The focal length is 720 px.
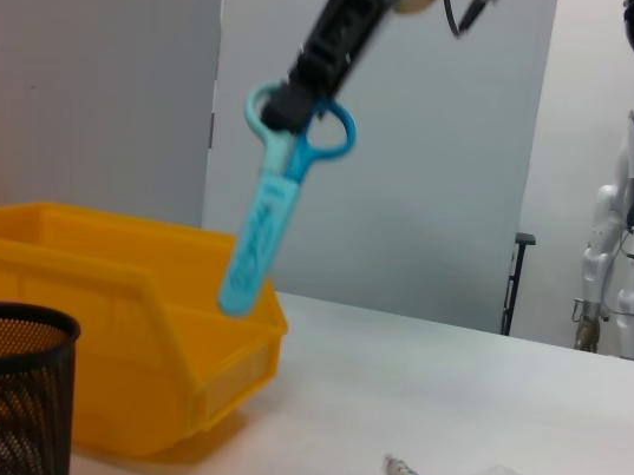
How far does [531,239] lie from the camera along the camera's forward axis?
231.1 cm

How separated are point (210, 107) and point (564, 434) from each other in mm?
554

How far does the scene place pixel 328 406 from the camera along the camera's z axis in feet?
1.790

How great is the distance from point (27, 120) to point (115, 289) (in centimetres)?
24.5

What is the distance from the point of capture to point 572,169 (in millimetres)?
2492

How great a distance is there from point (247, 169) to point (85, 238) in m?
0.366

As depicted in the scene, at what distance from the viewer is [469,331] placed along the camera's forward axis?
78.6 cm

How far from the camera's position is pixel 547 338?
101.52 inches

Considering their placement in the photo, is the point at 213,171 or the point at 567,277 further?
the point at 567,277

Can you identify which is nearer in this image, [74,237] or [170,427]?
[170,427]

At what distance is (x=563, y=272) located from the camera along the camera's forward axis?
8.320 feet

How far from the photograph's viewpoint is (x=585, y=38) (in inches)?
95.96

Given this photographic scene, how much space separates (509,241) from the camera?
89.7 cm

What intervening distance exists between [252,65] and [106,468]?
576 mm

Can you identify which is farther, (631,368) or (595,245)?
(595,245)

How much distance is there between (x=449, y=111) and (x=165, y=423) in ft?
1.924

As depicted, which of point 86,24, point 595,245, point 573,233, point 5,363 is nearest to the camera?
point 5,363

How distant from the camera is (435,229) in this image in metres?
0.898

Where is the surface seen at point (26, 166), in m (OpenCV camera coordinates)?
(-0.235, -0.057, 0.586)

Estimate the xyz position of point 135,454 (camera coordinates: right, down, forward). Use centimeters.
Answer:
(-10.7, 12.8, 42.5)

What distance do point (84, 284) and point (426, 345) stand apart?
0.403 meters

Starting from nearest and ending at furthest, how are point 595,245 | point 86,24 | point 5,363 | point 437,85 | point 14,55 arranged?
point 5,363, point 14,55, point 86,24, point 437,85, point 595,245

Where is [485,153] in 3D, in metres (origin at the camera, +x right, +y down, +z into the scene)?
(0.206, -0.103, 0.881)
